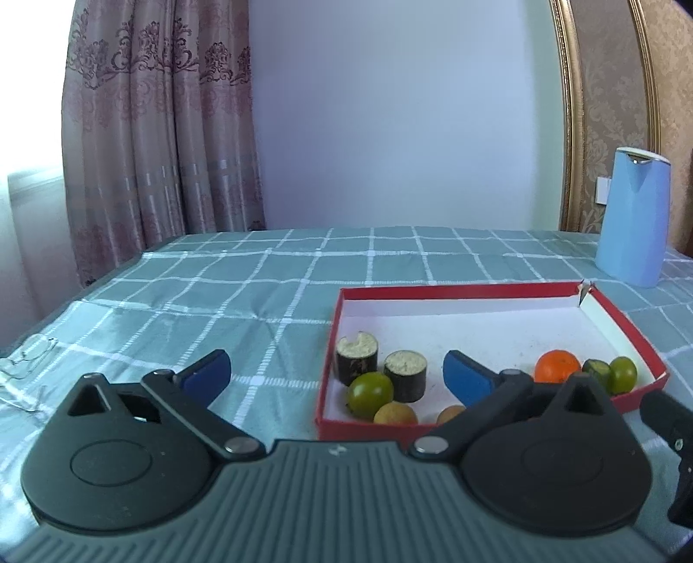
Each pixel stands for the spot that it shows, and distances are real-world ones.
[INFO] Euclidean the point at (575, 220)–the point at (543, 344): 84.2 centimeters
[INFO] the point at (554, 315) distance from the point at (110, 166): 109.1 centimeters
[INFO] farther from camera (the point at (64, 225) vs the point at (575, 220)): the point at (575, 220)
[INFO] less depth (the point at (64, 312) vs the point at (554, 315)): the point at (554, 315)
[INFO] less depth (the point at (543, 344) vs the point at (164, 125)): the point at (543, 344)
